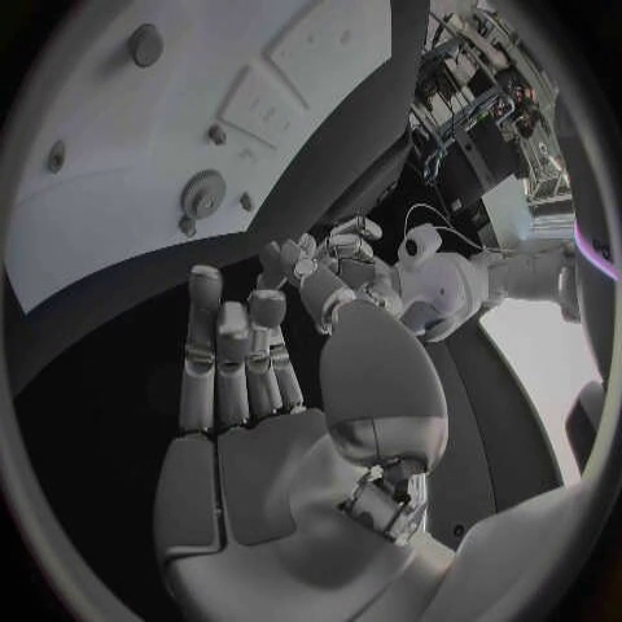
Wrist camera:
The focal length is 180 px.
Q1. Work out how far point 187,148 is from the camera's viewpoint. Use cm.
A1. ~12.1 centimetres

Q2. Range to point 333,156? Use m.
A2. ~0.363 metres

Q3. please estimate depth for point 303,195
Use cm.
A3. ~43.7 centimetres

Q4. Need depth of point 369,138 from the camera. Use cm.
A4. ~38.4 centimetres

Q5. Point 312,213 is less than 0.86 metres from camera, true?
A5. yes

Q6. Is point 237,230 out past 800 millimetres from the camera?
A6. no

